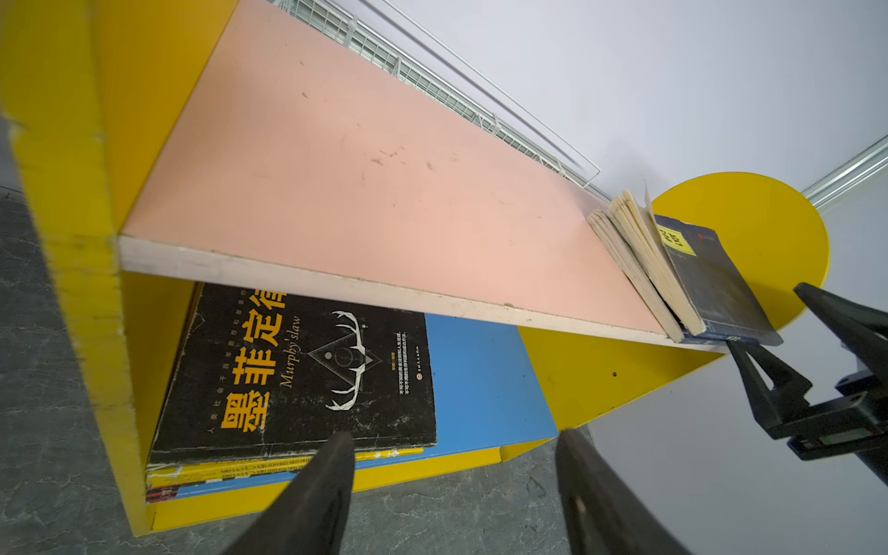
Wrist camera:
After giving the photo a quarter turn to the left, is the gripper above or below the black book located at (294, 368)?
above
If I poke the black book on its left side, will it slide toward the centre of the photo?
yes
